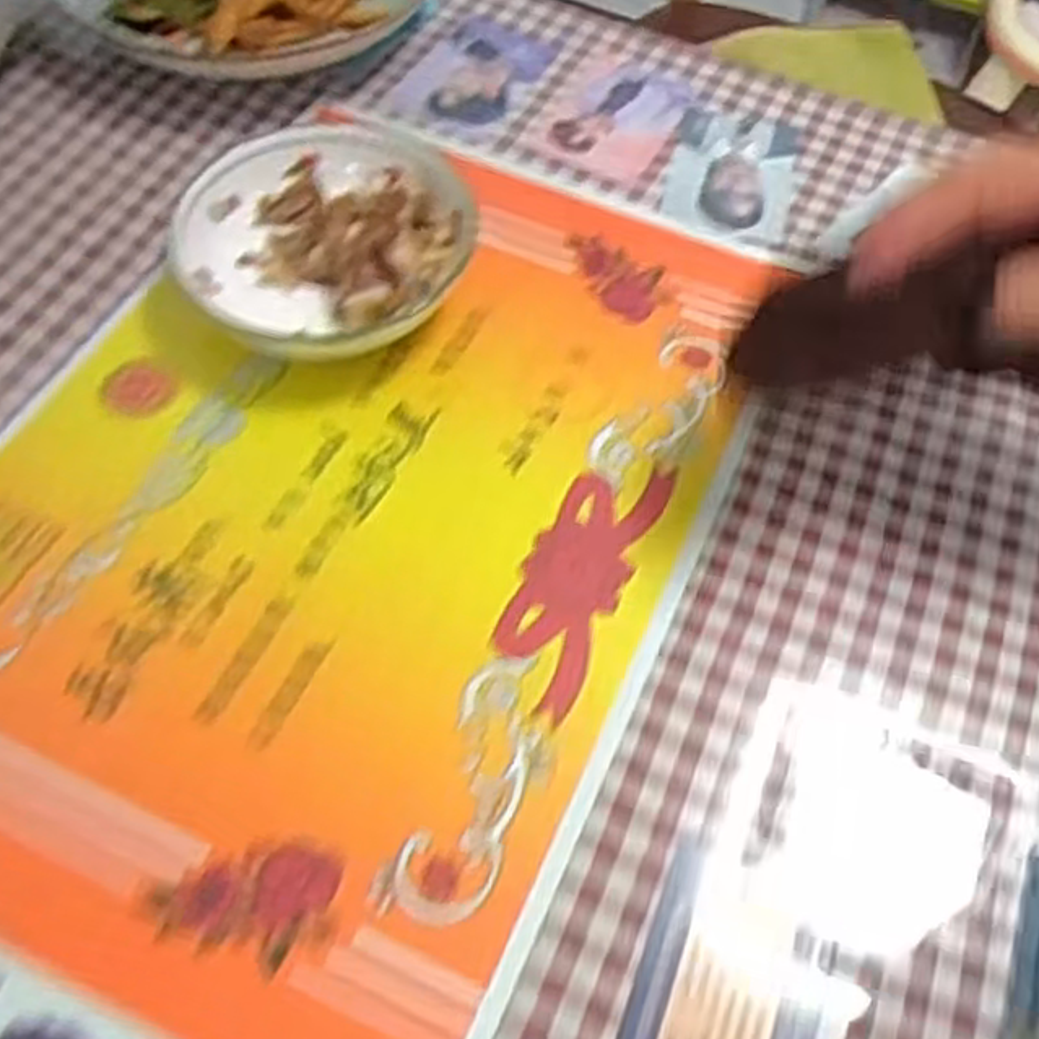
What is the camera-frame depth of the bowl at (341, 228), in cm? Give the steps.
Edge pixels: (164, 244), (475, 244)
Real span parallel to the image plane ≈ 13.3 cm
Apparent span = 475 − 164 = 311 px
Focal length ≈ 1100 px
Distance = focal length × real span ÷ apparent span = 1100 × 13.3 ÷ 311 = 47.0 cm
